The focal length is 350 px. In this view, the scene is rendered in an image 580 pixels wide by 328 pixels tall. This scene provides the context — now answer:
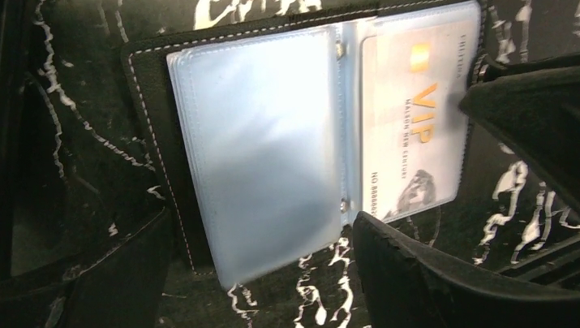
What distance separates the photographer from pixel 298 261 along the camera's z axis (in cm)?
18.4

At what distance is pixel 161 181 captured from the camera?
0.139 m

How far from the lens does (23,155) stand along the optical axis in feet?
0.381

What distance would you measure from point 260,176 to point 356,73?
57 millimetres

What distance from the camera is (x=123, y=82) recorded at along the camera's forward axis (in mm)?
120

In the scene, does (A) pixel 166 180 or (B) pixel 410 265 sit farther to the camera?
(A) pixel 166 180

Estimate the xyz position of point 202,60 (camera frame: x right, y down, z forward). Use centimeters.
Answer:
(-3.0, -3.5, 11.9)

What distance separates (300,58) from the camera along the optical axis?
0.133m

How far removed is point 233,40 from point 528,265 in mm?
276

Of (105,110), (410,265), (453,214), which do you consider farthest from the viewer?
(453,214)

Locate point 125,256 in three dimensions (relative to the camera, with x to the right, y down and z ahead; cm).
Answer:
(-4.8, 2.7, 9.7)

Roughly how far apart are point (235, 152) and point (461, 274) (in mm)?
85

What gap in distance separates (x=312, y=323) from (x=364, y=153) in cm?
11.4

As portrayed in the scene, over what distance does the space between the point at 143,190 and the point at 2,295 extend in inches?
3.27

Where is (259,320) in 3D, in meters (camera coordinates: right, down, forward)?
(-0.017, 0.087, 0.191)

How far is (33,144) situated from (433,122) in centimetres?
16.5

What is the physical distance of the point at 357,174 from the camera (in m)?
0.162

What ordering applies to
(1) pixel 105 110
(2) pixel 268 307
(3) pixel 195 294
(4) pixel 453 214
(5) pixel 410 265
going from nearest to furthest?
(5) pixel 410 265 → (1) pixel 105 110 → (3) pixel 195 294 → (2) pixel 268 307 → (4) pixel 453 214

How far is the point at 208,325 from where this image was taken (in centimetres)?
17.9

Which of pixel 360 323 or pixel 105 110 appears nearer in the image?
pixel 105 110

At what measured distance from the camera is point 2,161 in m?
0.087

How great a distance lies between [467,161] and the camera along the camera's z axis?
0.202 metres
